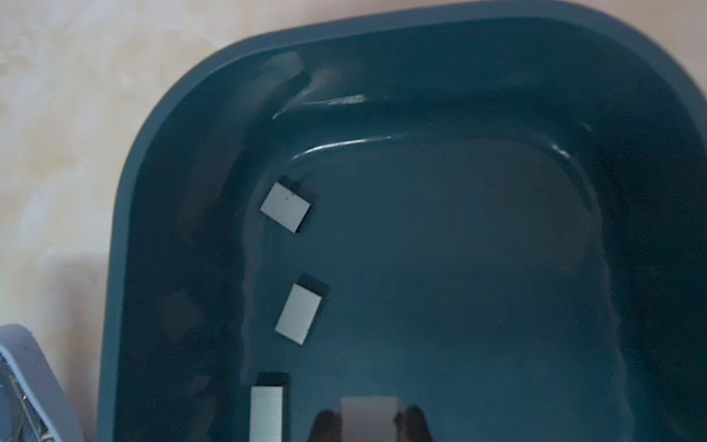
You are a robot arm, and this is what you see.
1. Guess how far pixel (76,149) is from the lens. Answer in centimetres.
Depth: 22.8 cm.
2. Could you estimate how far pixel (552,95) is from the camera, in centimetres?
It's about 16.4 cm away.
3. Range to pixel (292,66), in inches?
I'd estimate 5.8 in.
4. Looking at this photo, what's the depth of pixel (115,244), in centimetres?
Depth: 14.3 cm.
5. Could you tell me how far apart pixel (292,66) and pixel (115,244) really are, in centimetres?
7.0 cm
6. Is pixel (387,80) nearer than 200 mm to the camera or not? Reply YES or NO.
YES
